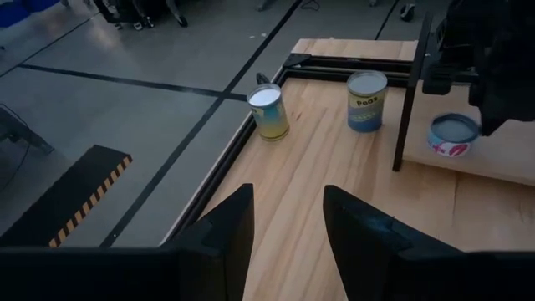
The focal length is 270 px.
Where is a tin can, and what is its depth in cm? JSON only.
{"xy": [454, 129], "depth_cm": 40.1}
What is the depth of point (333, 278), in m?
0.380
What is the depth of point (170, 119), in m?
2.166
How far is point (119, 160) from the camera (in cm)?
194.8
